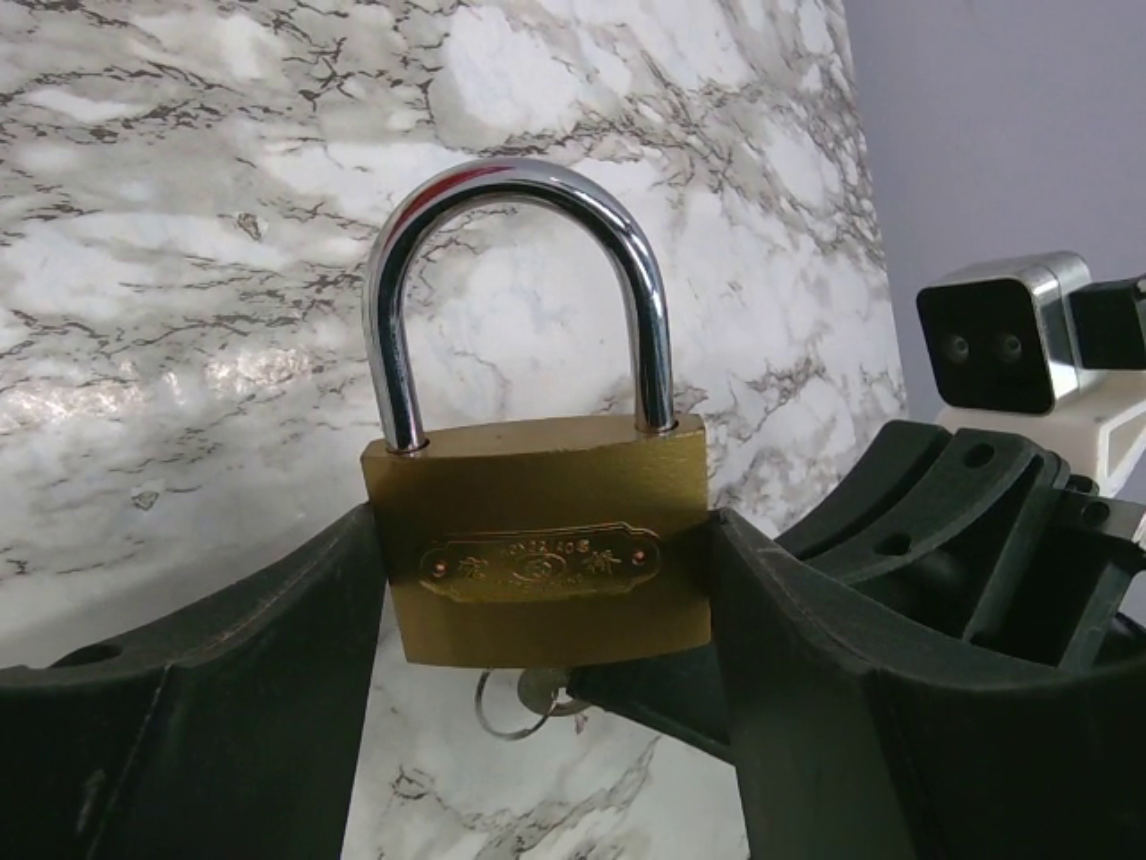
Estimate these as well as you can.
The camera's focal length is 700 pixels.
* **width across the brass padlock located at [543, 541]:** 0.055 m.
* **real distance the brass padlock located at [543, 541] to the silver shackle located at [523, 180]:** 0.066 m.
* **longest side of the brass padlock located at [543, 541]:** 0.096 m.
